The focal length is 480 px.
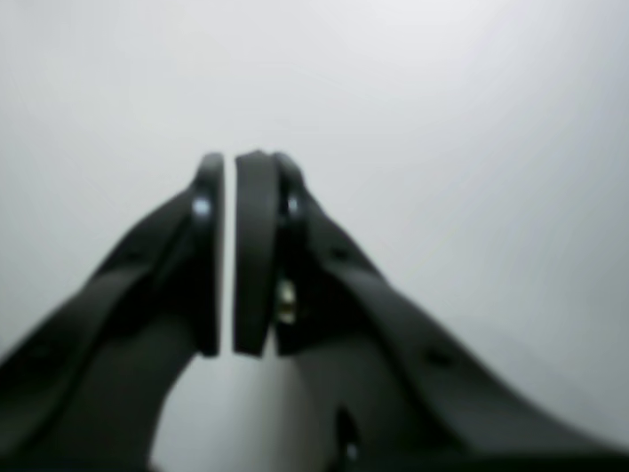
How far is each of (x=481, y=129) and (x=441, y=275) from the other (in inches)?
1.88

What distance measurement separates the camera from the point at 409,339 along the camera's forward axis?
0.229 feet

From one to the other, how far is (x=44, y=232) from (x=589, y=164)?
0.708 feet

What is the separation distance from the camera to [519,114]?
15.7cm

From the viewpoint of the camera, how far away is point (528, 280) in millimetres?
157

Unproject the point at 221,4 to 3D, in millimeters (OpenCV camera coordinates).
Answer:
(-37, -91, 183)

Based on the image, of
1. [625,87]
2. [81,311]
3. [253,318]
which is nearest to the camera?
[81,311]

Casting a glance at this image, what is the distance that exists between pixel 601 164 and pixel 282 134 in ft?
0.324

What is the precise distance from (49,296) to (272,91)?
0.141 metres

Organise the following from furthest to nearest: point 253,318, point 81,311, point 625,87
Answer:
1. point 625,87
2. point 253,318
3. point 81,311

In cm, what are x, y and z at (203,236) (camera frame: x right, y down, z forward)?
(-2.2, 0.0, 9.2)

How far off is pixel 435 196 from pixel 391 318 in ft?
0.319

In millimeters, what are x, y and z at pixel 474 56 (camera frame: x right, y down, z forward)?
(50, -57, 159)

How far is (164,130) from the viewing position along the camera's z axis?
7.57 inches

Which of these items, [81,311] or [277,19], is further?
[277,19]

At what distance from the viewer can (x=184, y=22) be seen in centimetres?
18.8

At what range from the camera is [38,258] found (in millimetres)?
214

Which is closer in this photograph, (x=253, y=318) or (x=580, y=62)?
(x=253, y=318)

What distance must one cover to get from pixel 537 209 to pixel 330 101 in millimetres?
74

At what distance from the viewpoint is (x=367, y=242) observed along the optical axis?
0.554ft

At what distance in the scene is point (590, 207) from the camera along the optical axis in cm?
15.2

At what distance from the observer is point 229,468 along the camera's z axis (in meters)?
0.193
